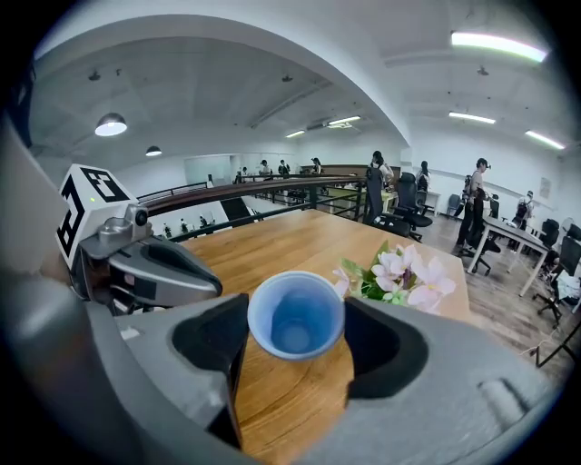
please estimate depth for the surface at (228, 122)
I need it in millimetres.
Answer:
around 4128 millimetres
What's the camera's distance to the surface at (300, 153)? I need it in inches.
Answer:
around 236 inches
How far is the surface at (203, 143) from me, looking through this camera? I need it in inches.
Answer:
around 156 inches
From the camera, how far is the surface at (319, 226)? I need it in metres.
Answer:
around 0.78 metres
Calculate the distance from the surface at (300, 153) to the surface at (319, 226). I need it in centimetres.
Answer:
around 638 centimetres
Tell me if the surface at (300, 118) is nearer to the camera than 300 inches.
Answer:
yes
